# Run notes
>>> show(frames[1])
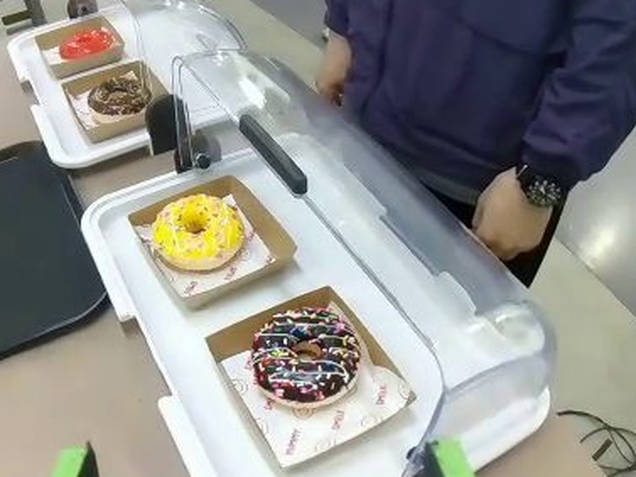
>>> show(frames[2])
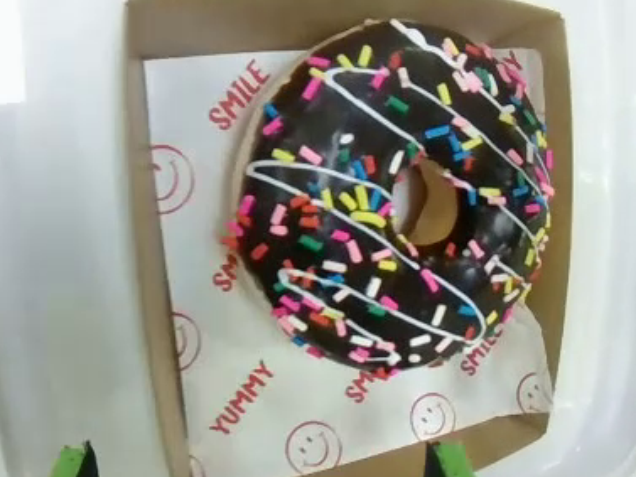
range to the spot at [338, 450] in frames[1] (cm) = 46.3
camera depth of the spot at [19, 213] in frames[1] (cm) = 70.6
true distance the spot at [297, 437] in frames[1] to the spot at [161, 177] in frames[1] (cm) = 36.7
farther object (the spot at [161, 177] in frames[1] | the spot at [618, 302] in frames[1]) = spot at [618, 302] in frames[1]
